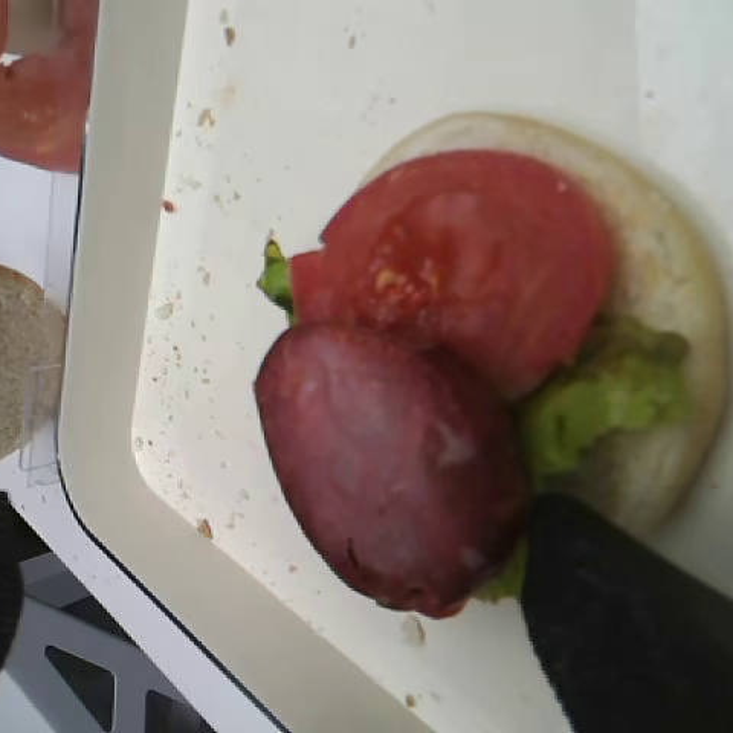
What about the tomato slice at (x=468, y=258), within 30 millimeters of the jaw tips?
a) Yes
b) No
b
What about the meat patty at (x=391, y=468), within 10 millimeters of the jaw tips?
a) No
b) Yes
a
